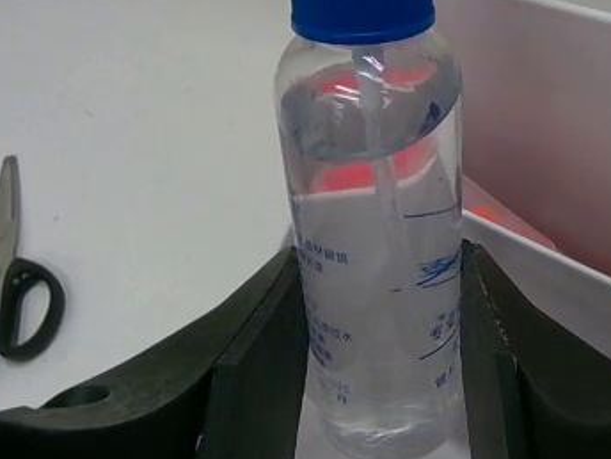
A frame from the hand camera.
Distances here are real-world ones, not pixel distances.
point column 293, row 148 to point column 233, row 280 dist:
213 mm
direct distance point column 22, row 41–point column 48, row 27:
21 mm
point column 446, row 31 observed depth:
179 mm
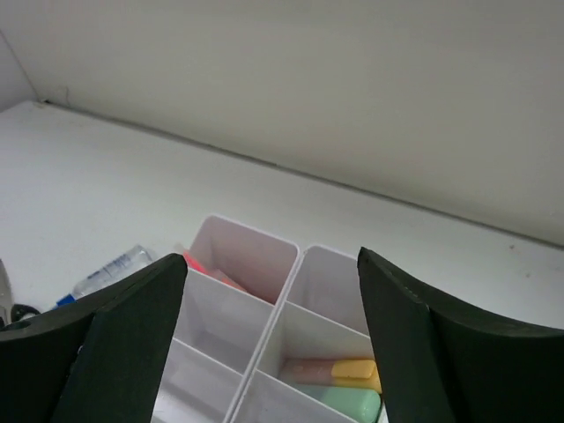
point column 429, row 379 to point column 194, row 115 dist:
616 mm
direct distance point column 145, row 94–point column 241, row 390:
571 mm
point column 451, row 293 observed depth:
410 mm
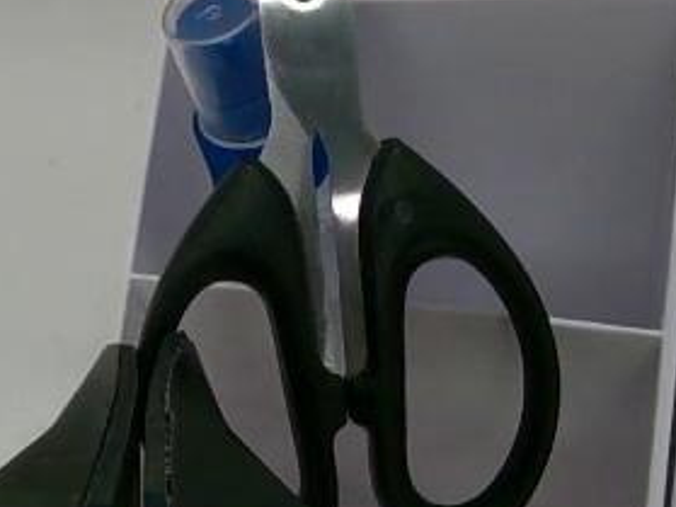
point column 182, row 503 to point column 531, row 124 dist:
124 mm
direct distance point column 565, row 471–point column 384, row 318:
53 mm
point column 384, row 318 observed depth:
145 mm
